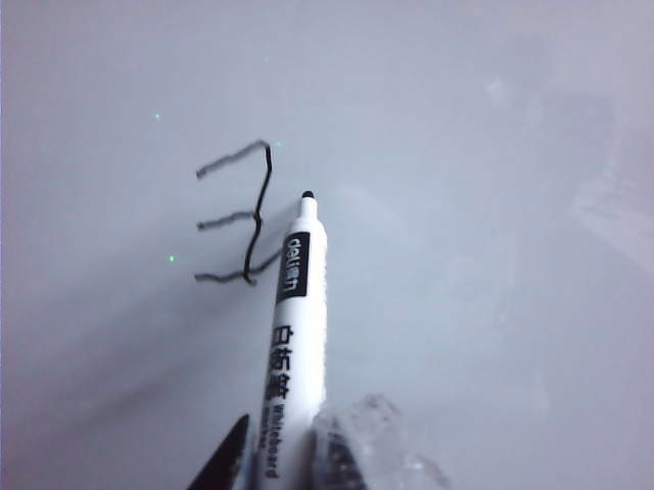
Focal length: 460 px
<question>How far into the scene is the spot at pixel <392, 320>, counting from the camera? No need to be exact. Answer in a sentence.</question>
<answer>Seen from the camera, the spot at pixel <392, 320> lies at a depth of 194 mm.</answer>
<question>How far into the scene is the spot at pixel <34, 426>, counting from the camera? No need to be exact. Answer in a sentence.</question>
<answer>Seen from the camera, the spot at pixel <34, 426> lies at a depth of 264 mm.</answer>
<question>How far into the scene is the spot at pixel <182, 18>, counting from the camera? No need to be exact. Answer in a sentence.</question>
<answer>Seen from the camera, the spot at pixel <182, 18> lies at a depth of 178 mm.</answer>
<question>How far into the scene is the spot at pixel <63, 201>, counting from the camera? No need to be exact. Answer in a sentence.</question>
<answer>Seen from the camera, the spot at pixel <63, 201> lies at a depth of 215 mm.</answer>
